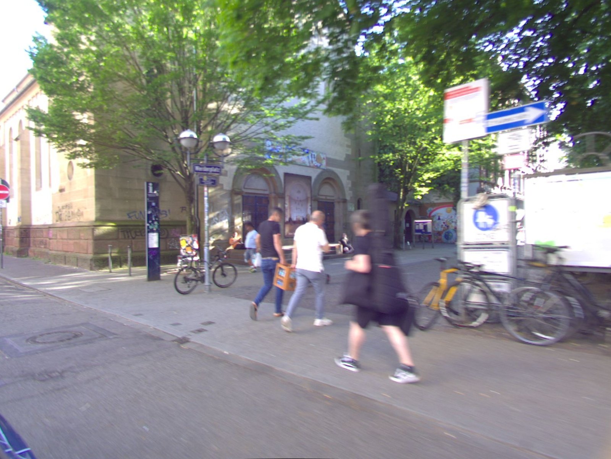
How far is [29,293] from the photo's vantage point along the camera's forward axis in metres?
8.55

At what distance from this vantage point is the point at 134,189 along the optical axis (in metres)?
14.7

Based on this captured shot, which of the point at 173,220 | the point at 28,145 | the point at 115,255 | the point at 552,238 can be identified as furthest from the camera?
the point at 28,145

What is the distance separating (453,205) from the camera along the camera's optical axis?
3255cm

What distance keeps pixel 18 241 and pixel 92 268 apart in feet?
35.4

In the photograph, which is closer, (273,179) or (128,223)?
(128,223)

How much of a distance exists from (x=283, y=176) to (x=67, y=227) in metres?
9.97

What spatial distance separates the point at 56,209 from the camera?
16.3m

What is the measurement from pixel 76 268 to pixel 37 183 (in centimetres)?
1019

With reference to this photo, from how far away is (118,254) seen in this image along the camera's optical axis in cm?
1396

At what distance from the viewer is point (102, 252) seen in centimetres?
1363

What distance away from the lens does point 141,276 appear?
11205 mm

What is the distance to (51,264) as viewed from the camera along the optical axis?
14661 mm

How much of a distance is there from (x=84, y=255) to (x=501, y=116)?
1365 cm

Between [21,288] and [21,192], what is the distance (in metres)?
14.1

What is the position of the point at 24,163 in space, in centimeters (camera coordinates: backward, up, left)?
(-2053, 352, 1549)

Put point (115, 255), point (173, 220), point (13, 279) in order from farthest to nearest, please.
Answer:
point (173, 220) → point (115, 255) → point (13, 279)

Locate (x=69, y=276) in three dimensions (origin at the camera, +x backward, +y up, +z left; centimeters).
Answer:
(-1144, -139, 723)

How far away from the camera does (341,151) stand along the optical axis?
23762 mm

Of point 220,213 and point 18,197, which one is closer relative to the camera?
point 220,213

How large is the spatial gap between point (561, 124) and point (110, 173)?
1392 cm

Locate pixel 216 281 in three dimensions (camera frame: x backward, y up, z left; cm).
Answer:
(-963, -128, 227)

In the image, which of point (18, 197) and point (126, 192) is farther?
point (18, 197)
